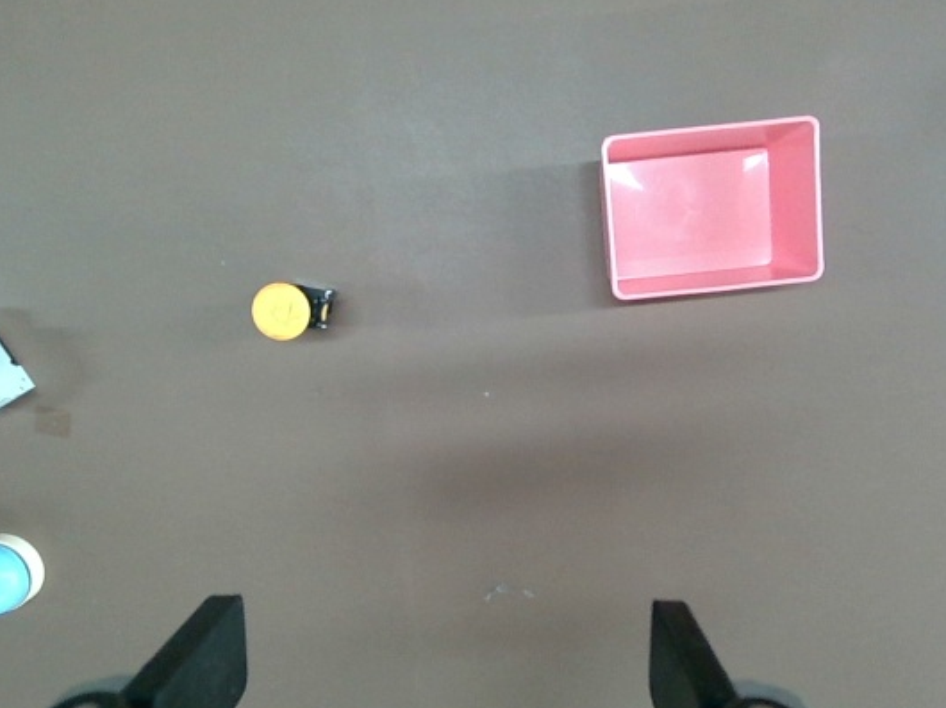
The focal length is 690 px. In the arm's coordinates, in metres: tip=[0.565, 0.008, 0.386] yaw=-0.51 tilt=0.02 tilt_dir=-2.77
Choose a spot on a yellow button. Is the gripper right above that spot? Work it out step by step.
Yellow button: pixel (279, 309)
Spot straight below the gripper: (489, 375)
Error right in the picture ~ -0.140 m
Error up in the picture ~ 0.058 m
Picture right, in the arm's axes = (cos(yaw), sin(yaw)) = (cos(-0.51), sin(-0.51)) = (0.873, -0.488)
Picture up, in the arm's axes = (-sin(yaw), cos(yaw)) = (0.488, 0.873)
Move = error right * picture right + error up * picture up = -0.140 * (0.873, -0.488) + 0.058 * (0.488, 0.873) = (-0.094, 0.119) m
Goal = tip + move = (0.565, 0.008) + (-0.094, 0.119) = (0.471, 0.127) m
Length of the move = sqrt((-0.094)**2 + 0.119**2) = 0.152 m
Lined up (within 0.02 m)? 0.152 >= 0.02, so no
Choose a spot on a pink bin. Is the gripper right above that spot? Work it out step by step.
Pink bin: pixel (713, 207)
Spot straight below the gripper: (489, 375)
Error right in the picture ~ 0.173 m
Error up in the picture ~ 0.130 m
Picture right, in the arm's axes = (cos(yaw), sin(yaw)) = (cos(-0.51), sin(-0.51)) = (0.873, -0.488)
Picture up, in the arm's axes = (-sin(yaw), cos(yaw)) = (0.488, 0.873)
Move = error right * picture right + error up * picture up = 0.173 * (0.873, -0.488) + 0.130 * (0.488, 0.873) = (0.214, 0.029) m
Goal = tip + move = (0.565, 0.008) + (0.214, 0.029) = (0.779, 0.037) m
Length of the move = sqrt(0.214**2 + 0.029**2) = 0.216 m
Lined up (within 0.02 m)? 0.216 >= 0.02, so no
